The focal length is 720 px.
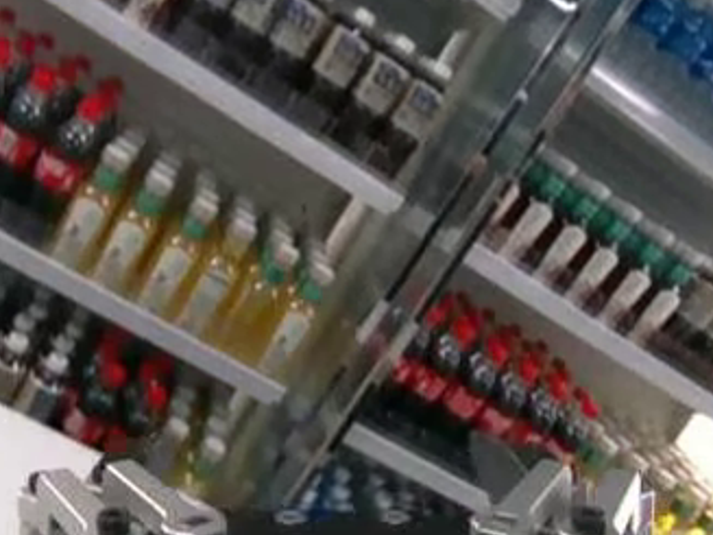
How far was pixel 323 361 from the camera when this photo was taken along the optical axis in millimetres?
1091

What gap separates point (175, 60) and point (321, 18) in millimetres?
226

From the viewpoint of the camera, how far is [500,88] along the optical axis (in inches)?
41.33

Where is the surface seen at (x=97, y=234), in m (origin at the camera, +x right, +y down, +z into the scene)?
(-0.386, -0.048, 1.037)

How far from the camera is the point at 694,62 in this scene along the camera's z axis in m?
1.237

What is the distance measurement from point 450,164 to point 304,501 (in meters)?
0.623

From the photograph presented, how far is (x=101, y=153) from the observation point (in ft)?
3.384

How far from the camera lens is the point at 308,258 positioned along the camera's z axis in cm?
117.3

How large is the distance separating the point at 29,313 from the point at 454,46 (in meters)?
0.839

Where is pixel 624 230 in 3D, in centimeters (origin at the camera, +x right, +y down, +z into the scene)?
(44.6, -6.2, 125.8)

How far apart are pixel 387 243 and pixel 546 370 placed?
46.8 cm

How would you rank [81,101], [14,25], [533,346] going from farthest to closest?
[533,346]
[14,25]
[81,101]

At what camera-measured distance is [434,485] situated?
4.094 feet

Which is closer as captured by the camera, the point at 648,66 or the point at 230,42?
the point at 230,42

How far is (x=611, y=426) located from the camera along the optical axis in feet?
4.748

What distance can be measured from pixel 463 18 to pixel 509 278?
443 mm

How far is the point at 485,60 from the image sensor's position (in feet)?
3.695

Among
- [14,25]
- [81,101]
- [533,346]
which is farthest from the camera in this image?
[533,346]

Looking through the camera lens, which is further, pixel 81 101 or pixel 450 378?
pixel 450 378

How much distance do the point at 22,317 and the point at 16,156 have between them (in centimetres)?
27.9

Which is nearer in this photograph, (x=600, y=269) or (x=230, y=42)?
(x=230, y=42)

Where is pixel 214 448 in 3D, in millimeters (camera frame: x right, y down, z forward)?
(-232, 294, 1153)

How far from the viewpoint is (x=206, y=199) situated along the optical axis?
1087 mm
